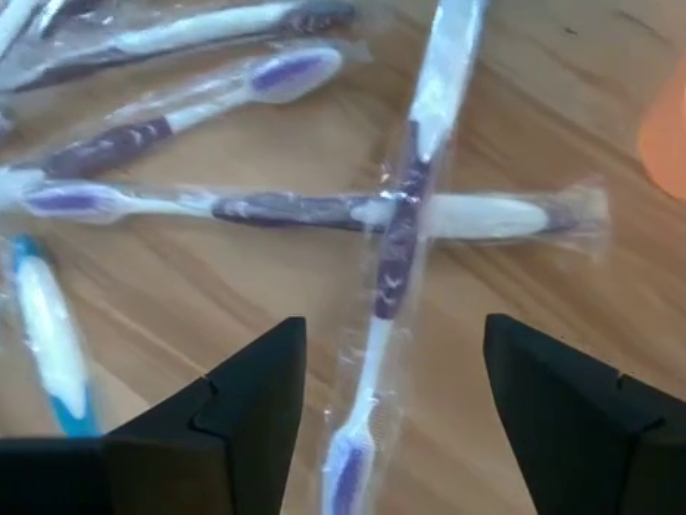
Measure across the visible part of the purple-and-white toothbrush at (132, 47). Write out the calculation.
Actual size ≈ 13.3 cm
Endpoints: (5, 72), (353, 6)
Size in the image = √((353 - 5)² + (72 - 6)²) = 354 px
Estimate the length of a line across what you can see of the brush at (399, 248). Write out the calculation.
Actual size ≈ 1.4 cm
Endpoints: (380, 244), (423, 254)
Size in the image = √((423 - 380)² + (254 - 244)²) = 44 px
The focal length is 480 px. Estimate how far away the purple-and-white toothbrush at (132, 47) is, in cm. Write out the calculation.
Depth = focal length · actual size / size in the image = 480 · 13.3 / 354 = 18.0 cm
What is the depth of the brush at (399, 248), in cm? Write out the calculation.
Depth = focal length · actual size / size in the image = 480 · 1.4 / 44 = 15.3 cm
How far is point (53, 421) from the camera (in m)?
0.172
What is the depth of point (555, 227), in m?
0.152
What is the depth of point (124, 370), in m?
0.170
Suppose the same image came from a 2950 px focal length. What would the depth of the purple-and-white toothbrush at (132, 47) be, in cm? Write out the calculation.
Depth = focal length · actual size / size in the image = 2950 · 13.3 / 354 = 110.8 cm
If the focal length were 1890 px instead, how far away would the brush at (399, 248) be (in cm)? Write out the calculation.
Depth = focal length · actual size / size in the image = 1890 · 1.4 / 44 = 60.1 cm
